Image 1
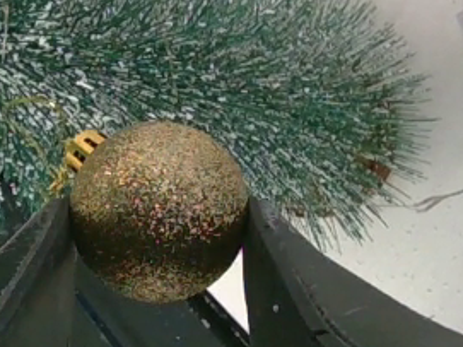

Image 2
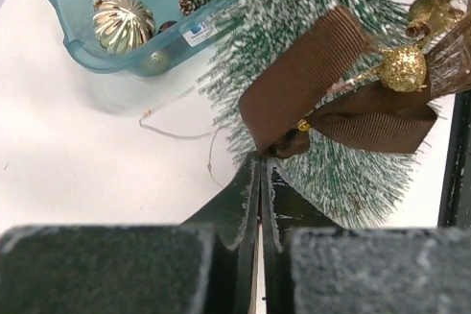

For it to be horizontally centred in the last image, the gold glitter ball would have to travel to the left.
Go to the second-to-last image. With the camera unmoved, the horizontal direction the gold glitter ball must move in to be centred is right.
